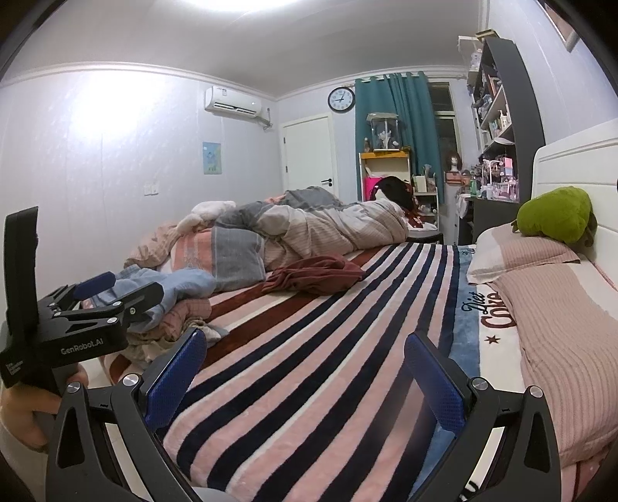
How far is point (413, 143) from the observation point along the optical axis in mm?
2449

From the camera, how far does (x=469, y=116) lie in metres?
2.01

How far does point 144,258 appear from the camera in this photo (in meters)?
0.75

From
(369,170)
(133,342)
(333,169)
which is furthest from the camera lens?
(333,169)

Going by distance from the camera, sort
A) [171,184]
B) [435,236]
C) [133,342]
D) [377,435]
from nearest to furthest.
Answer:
[377,435] < [133,342] < [435,236] < [171,184]

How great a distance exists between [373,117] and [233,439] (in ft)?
10.30

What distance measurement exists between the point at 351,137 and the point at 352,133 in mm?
61

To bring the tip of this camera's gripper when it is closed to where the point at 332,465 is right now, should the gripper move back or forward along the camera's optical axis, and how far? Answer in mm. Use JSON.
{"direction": "forward", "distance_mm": 81}

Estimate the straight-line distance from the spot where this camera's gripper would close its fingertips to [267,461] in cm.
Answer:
23.5

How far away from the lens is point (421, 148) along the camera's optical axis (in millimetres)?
2416

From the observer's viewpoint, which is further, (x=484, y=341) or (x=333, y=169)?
(x=333, y=169)

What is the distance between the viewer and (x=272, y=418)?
0.29 metres

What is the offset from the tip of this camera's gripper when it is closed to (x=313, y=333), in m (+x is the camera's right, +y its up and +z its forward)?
(0.022, -0.124, 0.399)

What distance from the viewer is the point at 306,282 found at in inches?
28.03

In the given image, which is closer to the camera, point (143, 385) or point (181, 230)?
point (143, 385)

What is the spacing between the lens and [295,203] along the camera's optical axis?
113.8 centimetres

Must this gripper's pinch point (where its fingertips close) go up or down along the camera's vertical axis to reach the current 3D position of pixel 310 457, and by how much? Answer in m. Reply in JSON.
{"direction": "down", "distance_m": 0.207}

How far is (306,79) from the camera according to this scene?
2.76 meters

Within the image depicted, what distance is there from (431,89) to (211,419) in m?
3.68

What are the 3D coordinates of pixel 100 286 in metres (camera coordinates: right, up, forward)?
(-0.228, -0.026, 0.195)

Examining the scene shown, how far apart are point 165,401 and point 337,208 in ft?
3.73

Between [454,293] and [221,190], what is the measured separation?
9.243 feet

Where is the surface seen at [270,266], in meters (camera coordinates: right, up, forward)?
(-0.130, -0.012, 0.957)

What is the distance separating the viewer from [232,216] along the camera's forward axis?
3.055 ft

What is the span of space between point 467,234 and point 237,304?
2.40 metres

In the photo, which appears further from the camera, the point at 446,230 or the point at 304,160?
the point at 304,160

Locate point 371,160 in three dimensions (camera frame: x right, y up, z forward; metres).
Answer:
(0.879, 1.311, 2.763)
